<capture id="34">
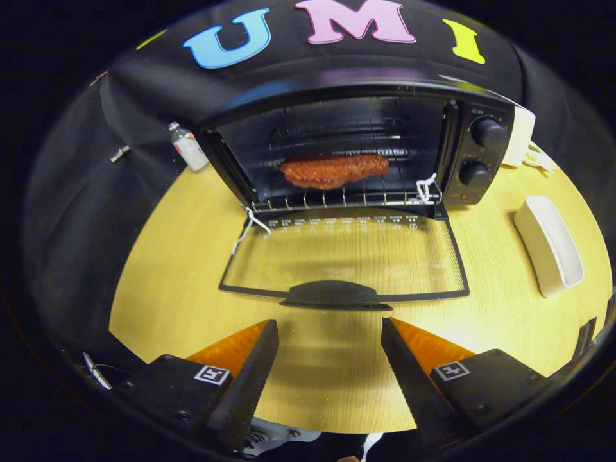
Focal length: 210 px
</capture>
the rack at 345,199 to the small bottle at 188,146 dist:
42 cm.
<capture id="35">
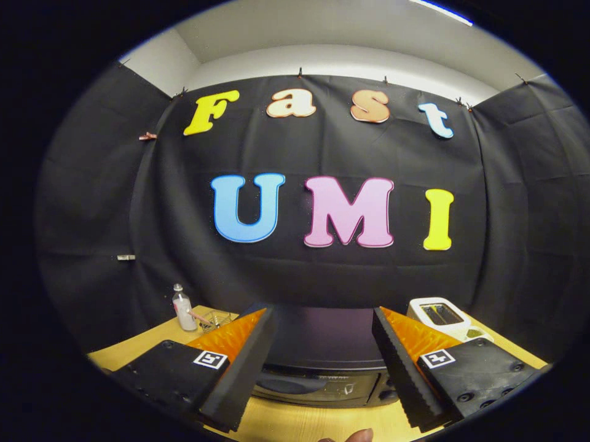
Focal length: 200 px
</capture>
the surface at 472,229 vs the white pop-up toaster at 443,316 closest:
The white pop-up toaster at 443,316.
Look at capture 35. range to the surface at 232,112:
88 cm.
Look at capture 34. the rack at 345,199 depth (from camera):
25 cm.
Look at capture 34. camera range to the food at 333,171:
23 cm.
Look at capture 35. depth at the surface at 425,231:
73 cm.
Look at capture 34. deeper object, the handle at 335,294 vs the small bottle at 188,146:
The small bottle.
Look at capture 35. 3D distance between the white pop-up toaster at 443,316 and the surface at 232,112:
128 cm.
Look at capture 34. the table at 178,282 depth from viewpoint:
29 cm.
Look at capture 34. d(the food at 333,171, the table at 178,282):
31 cm.
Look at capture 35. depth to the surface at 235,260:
81 cm.
